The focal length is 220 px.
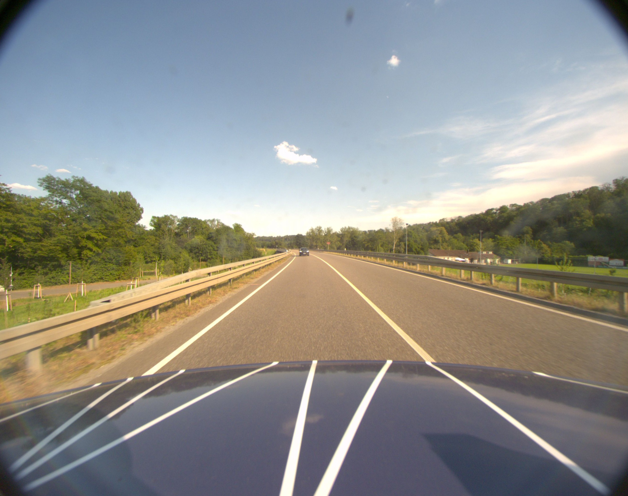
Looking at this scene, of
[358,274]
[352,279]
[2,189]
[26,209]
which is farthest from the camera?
[26,209]

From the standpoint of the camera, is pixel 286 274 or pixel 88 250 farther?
pixel 88 250

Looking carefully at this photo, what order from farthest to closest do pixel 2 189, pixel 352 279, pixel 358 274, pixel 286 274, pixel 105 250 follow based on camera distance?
pixel 105 250 > pixel 2 189 > pixel 286 274 > pixel 358 274 > pixel 352 279

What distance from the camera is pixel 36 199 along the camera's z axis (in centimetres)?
3603

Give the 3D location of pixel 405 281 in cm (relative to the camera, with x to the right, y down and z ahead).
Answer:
(400, 134, 971)

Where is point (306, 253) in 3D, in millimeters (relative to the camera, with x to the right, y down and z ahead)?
(-1719, 558, 41786)

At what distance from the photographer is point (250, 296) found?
25.6 feet

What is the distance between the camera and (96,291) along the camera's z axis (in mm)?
30894

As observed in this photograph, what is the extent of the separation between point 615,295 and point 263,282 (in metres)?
11.1

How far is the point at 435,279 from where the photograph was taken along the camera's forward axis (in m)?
9.89

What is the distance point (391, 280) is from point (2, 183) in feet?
182

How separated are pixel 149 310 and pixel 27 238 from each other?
49222 mm

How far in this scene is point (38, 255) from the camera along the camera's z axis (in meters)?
33.3

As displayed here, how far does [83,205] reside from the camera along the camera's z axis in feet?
130

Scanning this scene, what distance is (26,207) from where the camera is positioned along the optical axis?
34.0 m

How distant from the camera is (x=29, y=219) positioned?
33360mm

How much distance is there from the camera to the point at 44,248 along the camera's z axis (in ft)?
108

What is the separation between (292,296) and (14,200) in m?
52.1

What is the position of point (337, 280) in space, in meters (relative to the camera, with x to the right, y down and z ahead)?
(1.06, 1.42, 10.57)

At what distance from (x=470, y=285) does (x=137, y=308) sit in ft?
33.5

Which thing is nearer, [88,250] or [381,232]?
[88,250]

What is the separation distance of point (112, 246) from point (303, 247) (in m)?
37.6

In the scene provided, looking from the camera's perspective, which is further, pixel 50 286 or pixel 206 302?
pixel 50 286
